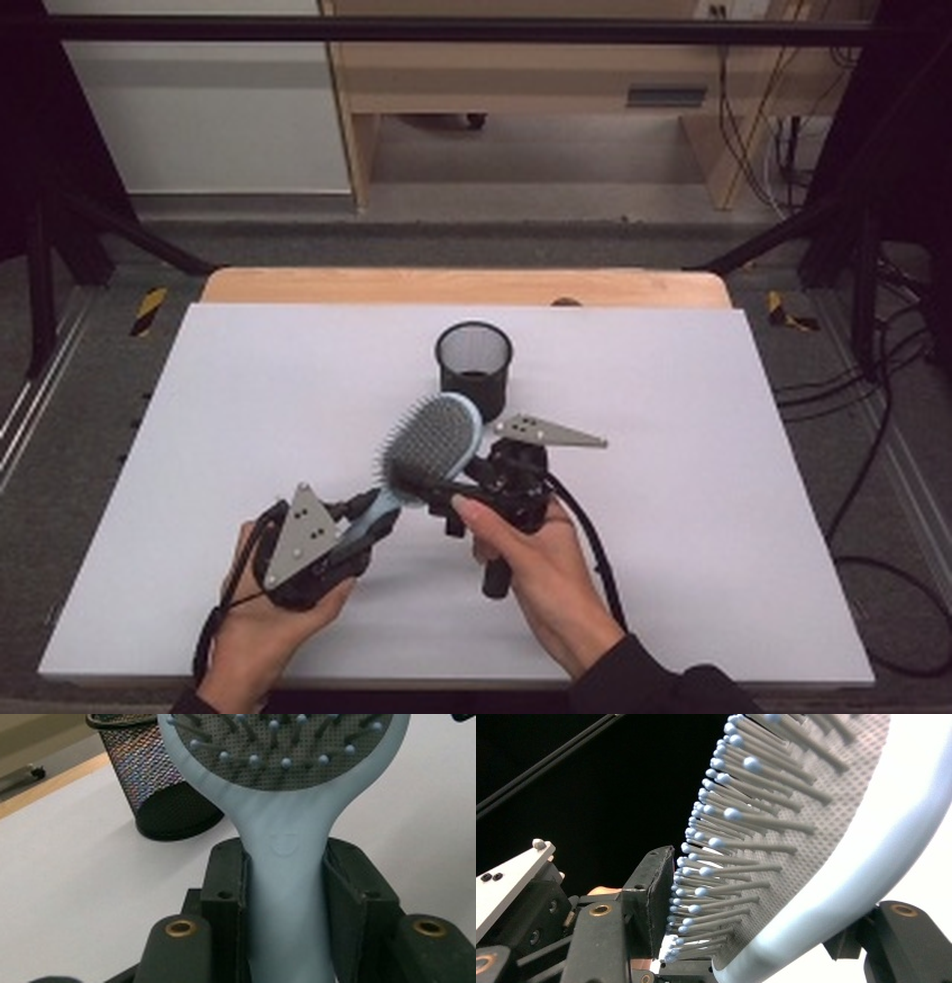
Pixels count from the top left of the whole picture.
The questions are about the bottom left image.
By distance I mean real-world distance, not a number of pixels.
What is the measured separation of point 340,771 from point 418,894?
155 millimetres

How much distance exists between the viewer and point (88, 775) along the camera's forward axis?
1.574 feet

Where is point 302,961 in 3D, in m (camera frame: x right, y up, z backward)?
(0.015, -0.026, -0.084)

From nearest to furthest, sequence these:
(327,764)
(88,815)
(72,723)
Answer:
(327,764), (88,815), (72,723)

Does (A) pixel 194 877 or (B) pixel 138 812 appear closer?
(A) pixel 194 877

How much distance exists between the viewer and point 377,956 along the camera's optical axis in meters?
0.073

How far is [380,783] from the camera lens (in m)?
0.310

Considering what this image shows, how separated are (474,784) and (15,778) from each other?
7.019ft

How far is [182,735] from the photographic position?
0.297ft

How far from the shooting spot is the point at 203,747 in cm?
9.0

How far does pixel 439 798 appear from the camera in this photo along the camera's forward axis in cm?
27.8

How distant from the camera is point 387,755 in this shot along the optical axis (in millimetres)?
89

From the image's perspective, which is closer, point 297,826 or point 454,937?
point 454,937

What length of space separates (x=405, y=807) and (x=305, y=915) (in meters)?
0.226

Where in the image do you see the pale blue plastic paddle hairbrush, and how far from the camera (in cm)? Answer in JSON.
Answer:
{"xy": [285, 891], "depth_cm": 8.7}

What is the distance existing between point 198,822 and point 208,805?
1.6 centimetres

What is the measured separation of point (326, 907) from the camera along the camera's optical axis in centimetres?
9.1

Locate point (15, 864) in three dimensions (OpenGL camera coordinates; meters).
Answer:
(-0.190, -0.013, -0.320)
